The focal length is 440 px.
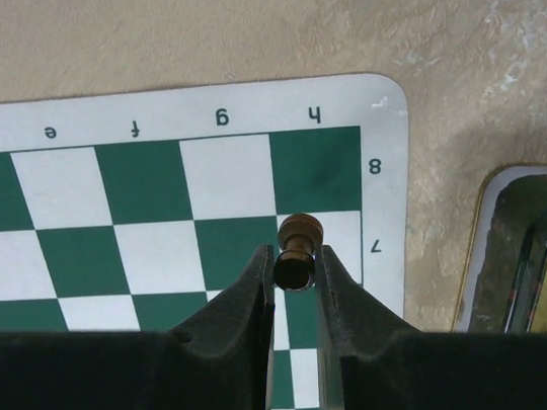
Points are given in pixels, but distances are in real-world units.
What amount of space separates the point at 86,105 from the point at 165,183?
0.044m

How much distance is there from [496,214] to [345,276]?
0.091 metres

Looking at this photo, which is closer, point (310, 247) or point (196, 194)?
point (310, 247)

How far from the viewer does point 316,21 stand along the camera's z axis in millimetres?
165

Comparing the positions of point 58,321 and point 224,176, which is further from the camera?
point 58,321

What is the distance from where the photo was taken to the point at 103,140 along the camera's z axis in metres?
0.188

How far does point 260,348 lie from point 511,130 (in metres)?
0.147

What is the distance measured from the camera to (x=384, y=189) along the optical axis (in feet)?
0.609

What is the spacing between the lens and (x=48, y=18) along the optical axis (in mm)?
173

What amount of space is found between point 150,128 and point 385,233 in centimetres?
11.0

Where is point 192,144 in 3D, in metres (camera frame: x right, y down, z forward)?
(-0.033, -0.025, 0.185)

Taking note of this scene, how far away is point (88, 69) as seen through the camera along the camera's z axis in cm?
17.8

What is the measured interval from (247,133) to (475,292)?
0.391 ft

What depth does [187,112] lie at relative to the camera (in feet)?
0.592

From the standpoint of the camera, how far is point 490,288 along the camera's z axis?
0.550 feet

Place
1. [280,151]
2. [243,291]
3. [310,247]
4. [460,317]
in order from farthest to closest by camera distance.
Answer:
[460,317] → [280,151] → [310,247] → [243,291]

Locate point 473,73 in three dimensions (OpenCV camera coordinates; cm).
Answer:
(7.8, -5.1, 16.6)

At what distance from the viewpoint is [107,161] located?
0.627 feet

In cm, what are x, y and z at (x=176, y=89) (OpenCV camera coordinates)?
(-3.8, -4.6, 17.7)

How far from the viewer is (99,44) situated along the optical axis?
0.174m

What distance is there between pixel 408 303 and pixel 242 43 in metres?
0.139

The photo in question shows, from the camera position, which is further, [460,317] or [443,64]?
[460,317]

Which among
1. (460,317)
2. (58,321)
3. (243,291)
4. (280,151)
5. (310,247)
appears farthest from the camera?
(58,321)
